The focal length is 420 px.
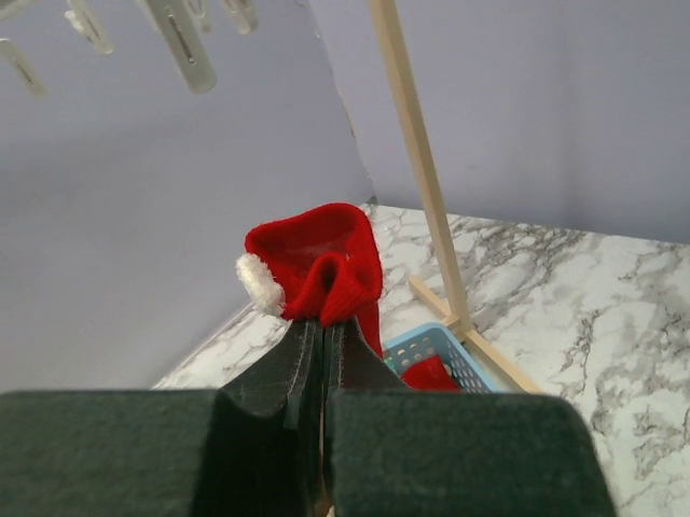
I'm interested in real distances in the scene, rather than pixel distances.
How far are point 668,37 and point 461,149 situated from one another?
31.5 cm

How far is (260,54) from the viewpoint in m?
0.696

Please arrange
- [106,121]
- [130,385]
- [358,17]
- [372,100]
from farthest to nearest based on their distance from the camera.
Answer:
[372,100], [358,17], [130,385], [106,121]

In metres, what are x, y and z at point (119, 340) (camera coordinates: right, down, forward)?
(-0.342, 0.115, 0.624)

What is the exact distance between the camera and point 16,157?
0.496m

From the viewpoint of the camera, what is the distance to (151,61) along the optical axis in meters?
0.580

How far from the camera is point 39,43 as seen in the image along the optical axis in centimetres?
49.1

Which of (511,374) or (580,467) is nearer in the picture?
(580,467)

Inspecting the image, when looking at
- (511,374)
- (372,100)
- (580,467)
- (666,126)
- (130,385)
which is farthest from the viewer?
(372,100)

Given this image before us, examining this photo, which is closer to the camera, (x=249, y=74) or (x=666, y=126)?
(x=666, y=126)

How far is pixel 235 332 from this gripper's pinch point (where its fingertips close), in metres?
0.601

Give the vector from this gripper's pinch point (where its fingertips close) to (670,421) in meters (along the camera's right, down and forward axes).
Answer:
(0.298, 0.124, 0.230)

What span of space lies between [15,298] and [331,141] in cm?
57.8

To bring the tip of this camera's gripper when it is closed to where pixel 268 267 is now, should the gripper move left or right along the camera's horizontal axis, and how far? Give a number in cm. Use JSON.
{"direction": "left", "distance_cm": 1.9}

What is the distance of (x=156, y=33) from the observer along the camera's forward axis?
578 millimetres

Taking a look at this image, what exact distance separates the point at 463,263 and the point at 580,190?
0.675ft

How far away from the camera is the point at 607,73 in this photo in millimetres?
516

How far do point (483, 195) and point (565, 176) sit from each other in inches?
5.97

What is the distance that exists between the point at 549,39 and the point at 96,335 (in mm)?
733

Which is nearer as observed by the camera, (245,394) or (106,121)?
(245,394)

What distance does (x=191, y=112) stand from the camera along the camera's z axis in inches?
24.94

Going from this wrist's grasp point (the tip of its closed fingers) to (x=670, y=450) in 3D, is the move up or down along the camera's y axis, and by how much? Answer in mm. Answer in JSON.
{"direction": "down", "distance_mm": 142}

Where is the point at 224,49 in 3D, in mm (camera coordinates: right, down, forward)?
(-192, -334, 651)

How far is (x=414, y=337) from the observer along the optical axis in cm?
45.3

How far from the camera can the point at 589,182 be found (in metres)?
0.617

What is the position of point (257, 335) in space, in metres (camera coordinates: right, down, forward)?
(-0.148, 0.116, 0.684)

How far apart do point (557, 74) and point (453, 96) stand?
165mm
